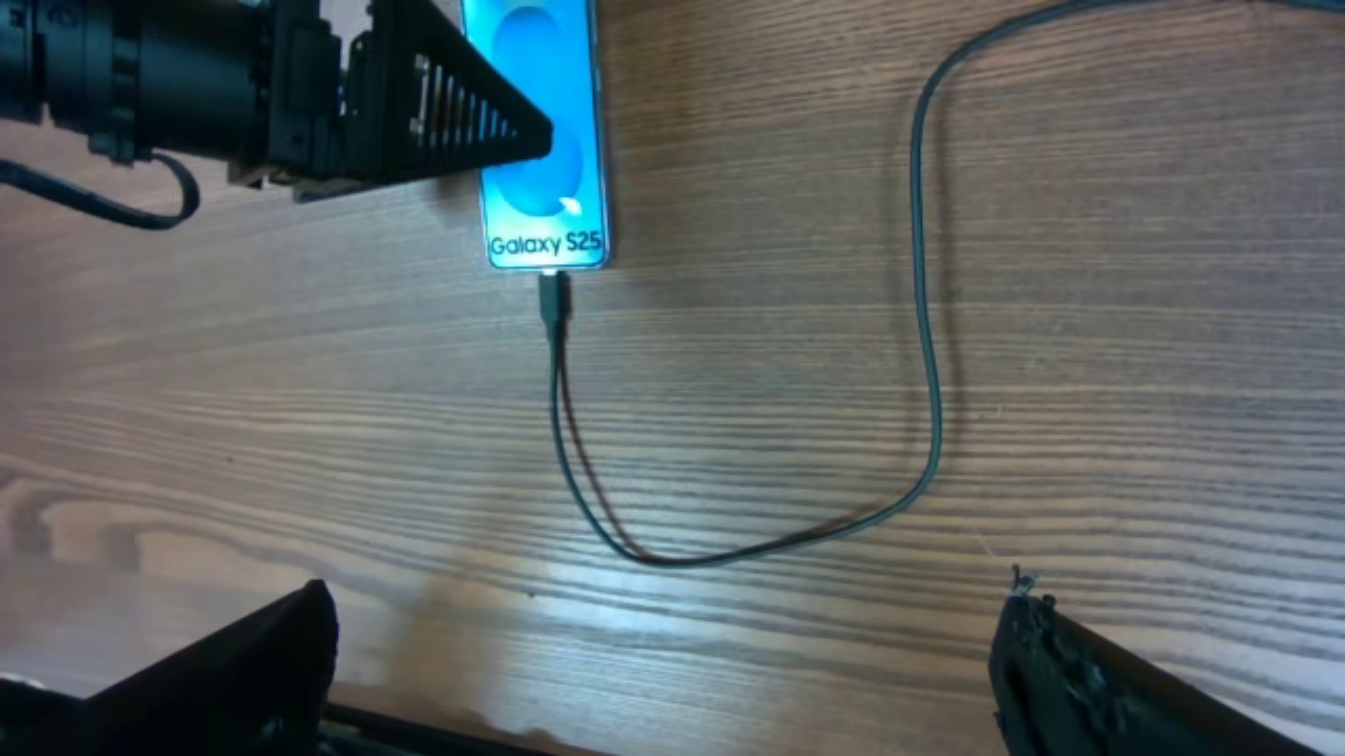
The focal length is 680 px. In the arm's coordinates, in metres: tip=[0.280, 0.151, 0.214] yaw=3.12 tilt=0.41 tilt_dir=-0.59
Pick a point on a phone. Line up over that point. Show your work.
Phone: at (534, 34)
Where the gripper would land: (845, 354)
Offset right in the picture ≈ -0.147 m
Offset up in the picture ≈ 0.142 m
Picture right, in the arm's axes = (cos(yaw), sin(yaw)) = (cos(3.12), sin(3.12)) = (-1.000, 0.022)
Picture up, in the arm's axes = (-sin(yaw), cos(yaw)) = (-0.022, -1.000)
Move = offset right × picture right + offset up × picture up = -0.147 × (-1.000, 0.022) + 0.142 × (-0.022, -1.000) = (0.144, -0.145) m
Target = tip + move = (0.280, 0.151) + (0.144, -0.145) = (0.424, 0.006) m
Distance to move = √(0.144² + (-0.145)²) = 0.204 m
Already lined up (within 0.02 m)? 0.204 ≥ 0.02, so no
